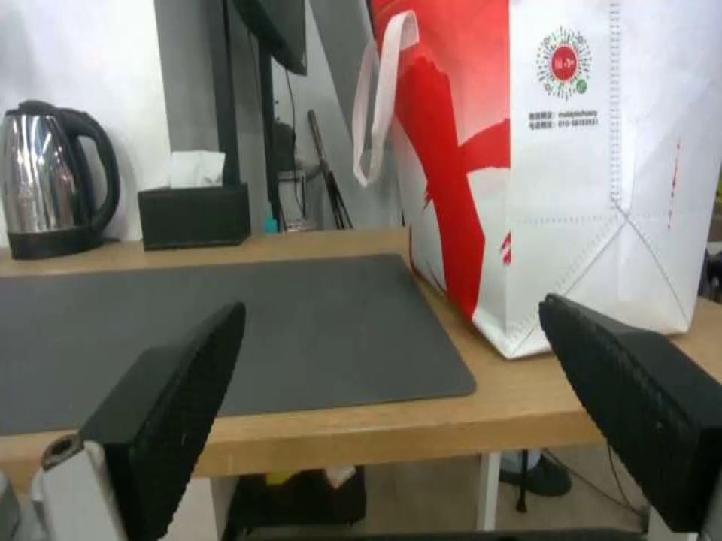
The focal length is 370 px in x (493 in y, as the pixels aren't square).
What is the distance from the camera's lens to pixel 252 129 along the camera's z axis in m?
1.17

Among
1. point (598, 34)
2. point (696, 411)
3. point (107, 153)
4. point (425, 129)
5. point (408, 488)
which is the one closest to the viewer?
point (696, 411)

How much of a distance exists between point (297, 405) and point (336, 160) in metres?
2.48

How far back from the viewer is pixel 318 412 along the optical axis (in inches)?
9.78

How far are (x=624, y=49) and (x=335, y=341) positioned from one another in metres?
0.28

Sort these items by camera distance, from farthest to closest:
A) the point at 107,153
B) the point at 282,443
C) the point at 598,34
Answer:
the point at 107,153, the point at 598,34, the point at 282,443

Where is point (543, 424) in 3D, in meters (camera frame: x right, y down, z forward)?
(0.117, 0.074, 0.239)

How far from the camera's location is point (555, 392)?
25.6 cm

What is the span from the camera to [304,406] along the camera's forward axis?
0.831 feet

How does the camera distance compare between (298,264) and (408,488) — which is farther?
(408,488)

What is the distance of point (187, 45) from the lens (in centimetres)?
85.5

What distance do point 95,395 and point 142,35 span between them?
676 millimetres

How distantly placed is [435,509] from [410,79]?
108.7 cm

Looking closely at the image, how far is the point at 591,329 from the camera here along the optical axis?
0.309 ft

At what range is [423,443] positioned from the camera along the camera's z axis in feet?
0.77

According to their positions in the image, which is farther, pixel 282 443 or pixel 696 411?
pixel 282 443

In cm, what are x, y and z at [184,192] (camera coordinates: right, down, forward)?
(-34.5, -11.4, 70.8)

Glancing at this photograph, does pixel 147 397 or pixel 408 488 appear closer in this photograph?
pixel 147 397

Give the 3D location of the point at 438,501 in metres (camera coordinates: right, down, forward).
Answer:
(0.241, 0.554, 1.178)

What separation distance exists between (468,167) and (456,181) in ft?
0.05

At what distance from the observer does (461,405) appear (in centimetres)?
24.9

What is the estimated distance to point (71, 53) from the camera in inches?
29.29

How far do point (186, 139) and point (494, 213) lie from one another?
79.1 cm
